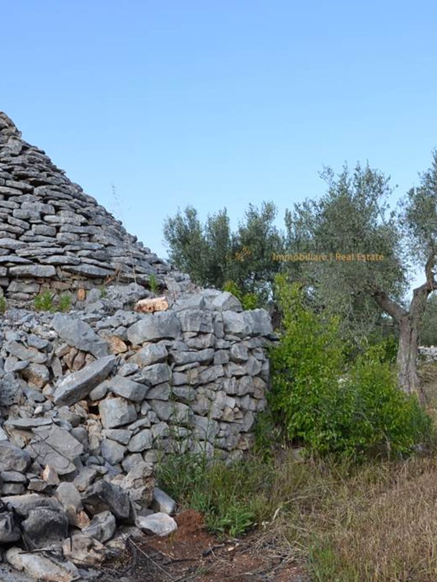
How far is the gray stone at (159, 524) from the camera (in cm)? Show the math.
Endpoints: (135, 523), (177, 524)
Real size ≈ 36.6 cm
Size in the image = √((177 - 135)² + (524 - 523)²) = 42 px
Focal length ≈ 660 px
Depth = focal length · real size / size in the image = 660 · 36.6 / 42 = 575.1 cm
